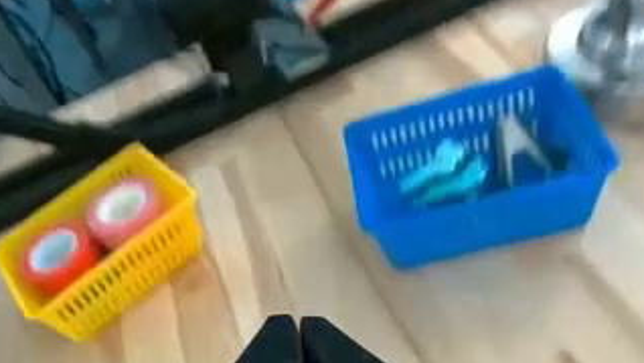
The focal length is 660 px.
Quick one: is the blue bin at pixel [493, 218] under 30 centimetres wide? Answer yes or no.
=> yes
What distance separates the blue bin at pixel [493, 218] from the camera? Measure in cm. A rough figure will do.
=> around 41 centimetres
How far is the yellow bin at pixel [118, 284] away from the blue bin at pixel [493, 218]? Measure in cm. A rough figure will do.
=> around 27 centimetres
